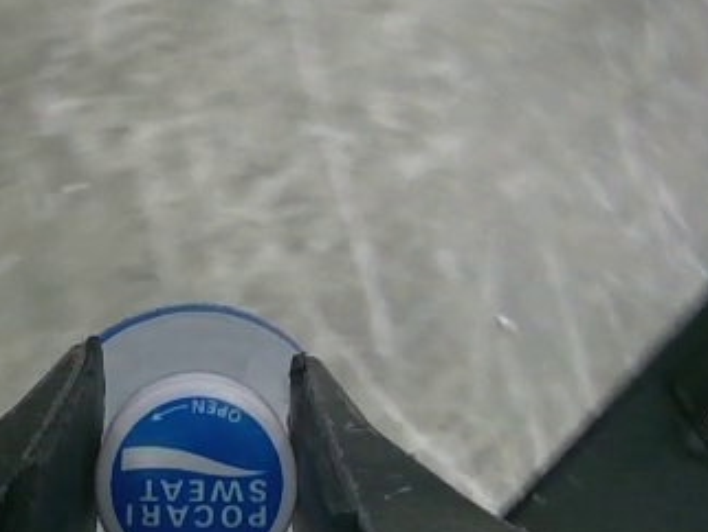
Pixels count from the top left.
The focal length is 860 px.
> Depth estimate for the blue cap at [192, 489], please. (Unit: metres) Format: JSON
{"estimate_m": 0.120}
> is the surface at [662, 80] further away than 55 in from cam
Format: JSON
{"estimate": false}
